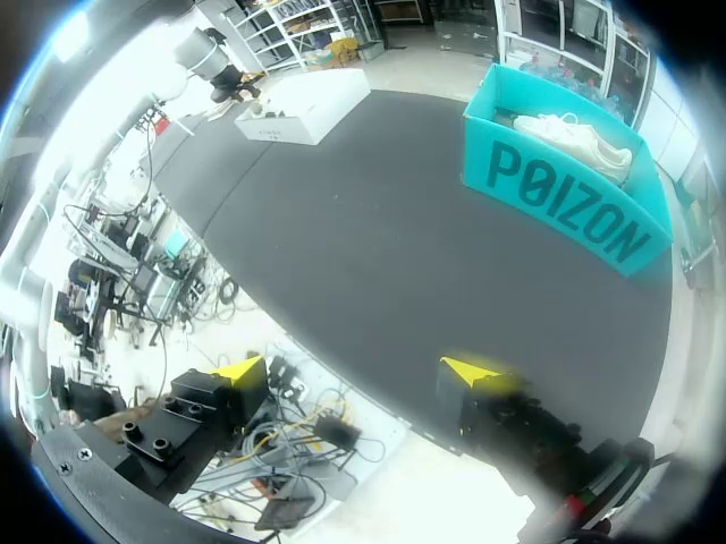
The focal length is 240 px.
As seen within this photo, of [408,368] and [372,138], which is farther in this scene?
[372,138]

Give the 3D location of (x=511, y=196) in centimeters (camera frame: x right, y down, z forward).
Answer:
(26.7, -13.4, 33.3)

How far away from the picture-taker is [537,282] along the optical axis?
0.30m

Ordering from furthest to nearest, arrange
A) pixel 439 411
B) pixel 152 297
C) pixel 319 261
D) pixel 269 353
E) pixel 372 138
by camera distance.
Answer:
1. pixel 152 297
2. pixel 269 353
3. pixel 372 138
4. pixel 319 261
5. pixel 439 411

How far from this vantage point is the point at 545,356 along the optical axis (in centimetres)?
25.9

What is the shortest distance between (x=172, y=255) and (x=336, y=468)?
6.899 ft

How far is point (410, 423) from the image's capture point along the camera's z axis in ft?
0.97

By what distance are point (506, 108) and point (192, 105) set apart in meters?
3.46

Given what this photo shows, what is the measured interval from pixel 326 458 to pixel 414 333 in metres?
0.89

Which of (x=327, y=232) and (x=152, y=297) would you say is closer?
(x=327, y=232)

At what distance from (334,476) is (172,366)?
1662mm

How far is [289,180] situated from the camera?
0.54 meters

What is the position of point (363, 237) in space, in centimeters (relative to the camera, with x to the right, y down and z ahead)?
(1.4, -6.6, 42.1)

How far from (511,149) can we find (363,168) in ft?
1.01

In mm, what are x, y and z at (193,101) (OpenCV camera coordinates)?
(-2083, -2229, 1925)

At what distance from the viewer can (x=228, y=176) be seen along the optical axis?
66.9 centimetres

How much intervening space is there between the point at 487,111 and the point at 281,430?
131.2 centimetres

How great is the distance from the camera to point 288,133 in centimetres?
57.1

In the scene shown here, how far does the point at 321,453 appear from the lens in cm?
85.0

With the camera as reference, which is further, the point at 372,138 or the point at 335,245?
the point at 372,138

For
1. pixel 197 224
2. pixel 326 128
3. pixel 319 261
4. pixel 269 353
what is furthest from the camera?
pixel 269 353

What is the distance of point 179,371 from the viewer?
4.751 feet

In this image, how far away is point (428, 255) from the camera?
1.222ft
